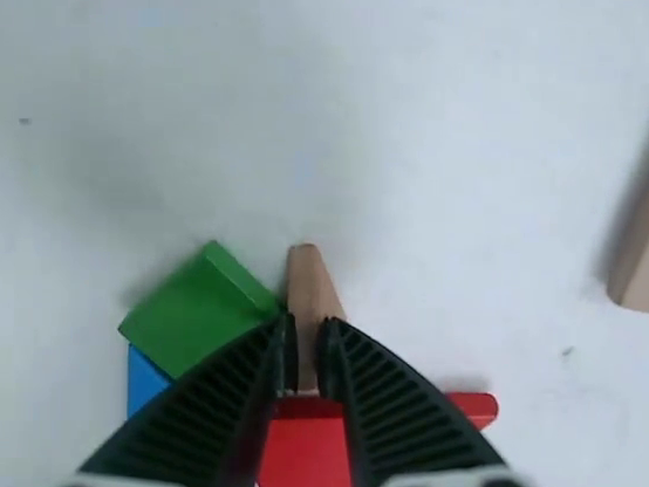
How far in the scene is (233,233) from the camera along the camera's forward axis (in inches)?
5.18

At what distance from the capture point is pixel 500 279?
0.13 metres

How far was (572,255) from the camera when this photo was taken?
5.03 inches

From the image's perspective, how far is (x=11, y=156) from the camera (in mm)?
127

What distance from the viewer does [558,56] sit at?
0.361ft

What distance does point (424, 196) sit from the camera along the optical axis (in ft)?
0.41

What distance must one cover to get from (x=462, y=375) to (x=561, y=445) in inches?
1.52

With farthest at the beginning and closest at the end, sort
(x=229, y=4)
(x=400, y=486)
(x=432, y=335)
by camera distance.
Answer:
1. (x=432, y=335)
2. (x=229, y=4)
3. (x=400, y=486)

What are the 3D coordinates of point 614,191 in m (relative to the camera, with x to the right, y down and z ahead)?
(0.066, -0.012, 0.121)

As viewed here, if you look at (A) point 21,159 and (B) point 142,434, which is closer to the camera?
(B) point 142,434

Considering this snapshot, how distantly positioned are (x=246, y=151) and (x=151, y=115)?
0.02 m

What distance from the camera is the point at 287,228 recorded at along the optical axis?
5.12 inches

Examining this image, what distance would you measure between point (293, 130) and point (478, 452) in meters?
0.08

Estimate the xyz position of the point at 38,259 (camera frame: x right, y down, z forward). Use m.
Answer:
(-0.074, 0.004, 0.138)

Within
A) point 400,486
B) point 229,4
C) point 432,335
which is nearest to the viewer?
point 400,486

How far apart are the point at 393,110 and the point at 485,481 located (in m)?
0.08

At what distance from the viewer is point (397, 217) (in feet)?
0.42

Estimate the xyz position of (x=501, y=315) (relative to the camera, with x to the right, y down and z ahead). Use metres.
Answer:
(0.046, 0.019, 0.136)

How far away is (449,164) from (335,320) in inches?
1.75

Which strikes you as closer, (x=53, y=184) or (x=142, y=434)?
(x=142, y=434)

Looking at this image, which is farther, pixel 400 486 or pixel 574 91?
pixel 574 91

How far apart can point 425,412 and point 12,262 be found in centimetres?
11.2

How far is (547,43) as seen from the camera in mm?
109
